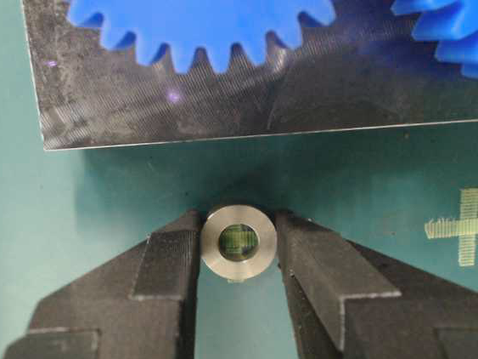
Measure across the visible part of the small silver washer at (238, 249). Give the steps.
Real span ≈ 2.4 cm
Edges: (238, 205), (238, 281)
Apparent span = 281 − 205 = 76 px
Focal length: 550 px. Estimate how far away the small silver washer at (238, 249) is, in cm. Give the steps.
Depth = focal length × real span / apparent span = 550 × 2.4 / 76 = 17.4 cm
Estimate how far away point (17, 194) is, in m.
0.169
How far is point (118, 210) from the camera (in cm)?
17.0
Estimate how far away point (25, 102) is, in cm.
16.1
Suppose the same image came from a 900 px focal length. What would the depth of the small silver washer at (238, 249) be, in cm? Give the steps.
Depth = focal length × real span / apparent span = 900 × 2.4 / 76 = 28.4 cm
